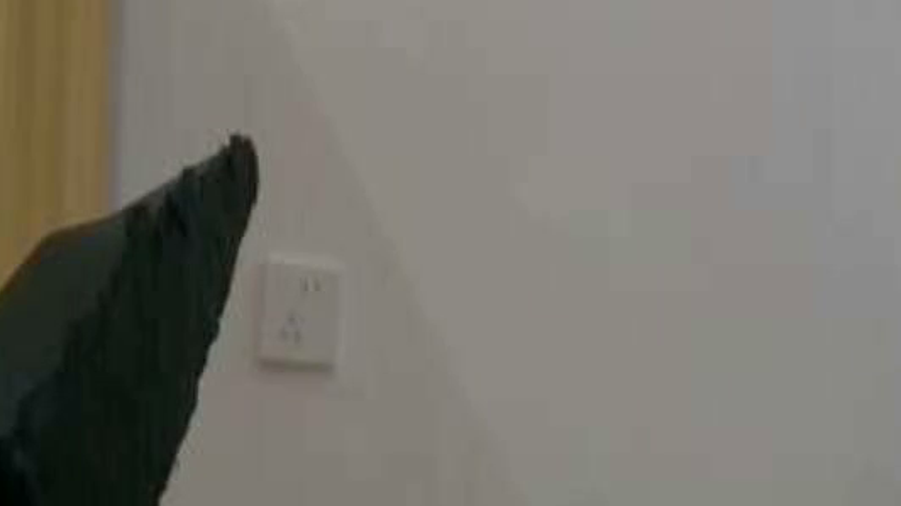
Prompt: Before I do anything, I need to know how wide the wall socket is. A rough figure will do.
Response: Around 8 cm across.

